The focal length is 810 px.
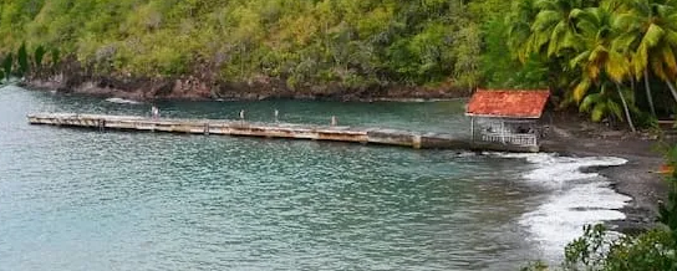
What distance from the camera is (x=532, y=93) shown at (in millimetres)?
35899

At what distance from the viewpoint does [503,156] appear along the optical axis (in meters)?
34.0

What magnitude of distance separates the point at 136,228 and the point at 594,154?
718 inches

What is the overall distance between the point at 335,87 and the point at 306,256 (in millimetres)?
35894

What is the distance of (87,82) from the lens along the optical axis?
223 ft

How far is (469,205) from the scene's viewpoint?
2605 centimetres

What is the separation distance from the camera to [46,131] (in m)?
46.5

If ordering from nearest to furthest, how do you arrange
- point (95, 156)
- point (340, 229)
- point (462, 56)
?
point (340, 229) → point (95, 156) → point (462, 56)

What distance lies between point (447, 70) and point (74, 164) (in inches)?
1096

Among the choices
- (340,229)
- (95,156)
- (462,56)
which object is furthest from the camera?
(462,56)

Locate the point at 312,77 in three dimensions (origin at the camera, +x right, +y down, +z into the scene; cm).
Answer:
(-185, -416, 5800)

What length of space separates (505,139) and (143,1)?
50595 mm

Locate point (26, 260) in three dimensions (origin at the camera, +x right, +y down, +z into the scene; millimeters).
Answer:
(-8697, 3507, 22028)

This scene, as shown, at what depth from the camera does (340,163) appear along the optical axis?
1345 inches

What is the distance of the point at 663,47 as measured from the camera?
33767 millimetres

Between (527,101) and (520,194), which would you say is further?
(527,101)

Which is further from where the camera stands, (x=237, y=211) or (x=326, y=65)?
(x=326, y=65)

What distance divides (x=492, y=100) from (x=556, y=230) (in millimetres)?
14077

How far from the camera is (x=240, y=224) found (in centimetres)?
2477

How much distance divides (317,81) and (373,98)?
488cm

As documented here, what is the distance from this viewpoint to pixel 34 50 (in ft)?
8.62

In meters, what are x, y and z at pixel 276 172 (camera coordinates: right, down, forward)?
(-2.50, 1.48, 32.70)

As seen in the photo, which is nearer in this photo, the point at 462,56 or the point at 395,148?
the point at 395,148
